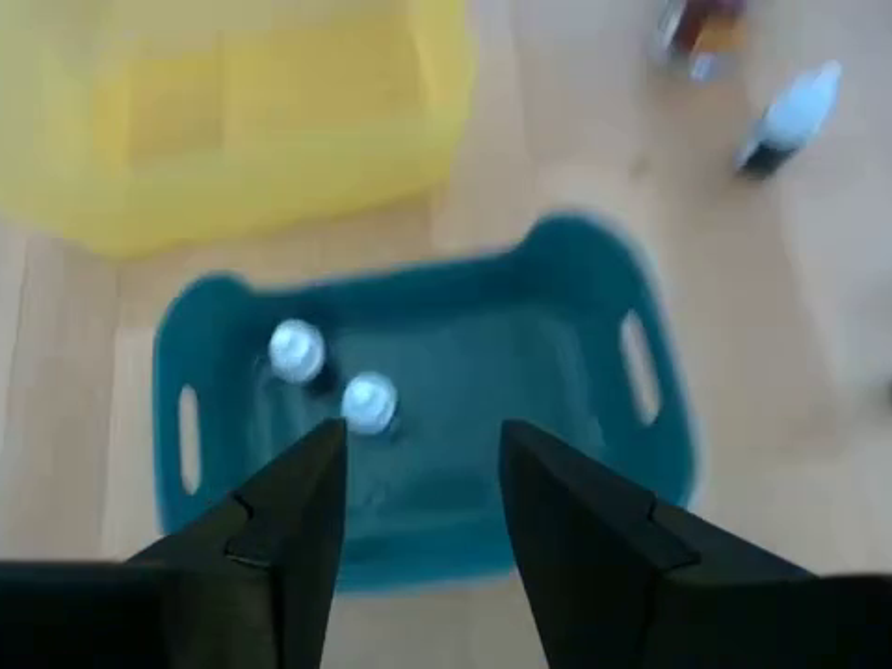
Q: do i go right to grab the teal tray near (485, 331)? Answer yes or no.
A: Yes.
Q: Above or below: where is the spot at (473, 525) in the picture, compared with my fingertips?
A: Below.
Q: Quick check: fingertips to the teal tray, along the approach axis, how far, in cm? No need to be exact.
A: 13 centimetres.
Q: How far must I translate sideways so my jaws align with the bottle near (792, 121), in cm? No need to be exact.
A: Right by 15 centimetres.
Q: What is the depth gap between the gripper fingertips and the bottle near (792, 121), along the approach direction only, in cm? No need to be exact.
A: 14 centimetres.
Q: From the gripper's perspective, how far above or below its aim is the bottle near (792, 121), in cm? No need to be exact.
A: Up by 6 centimetres.
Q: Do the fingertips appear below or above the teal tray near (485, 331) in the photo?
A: Below.
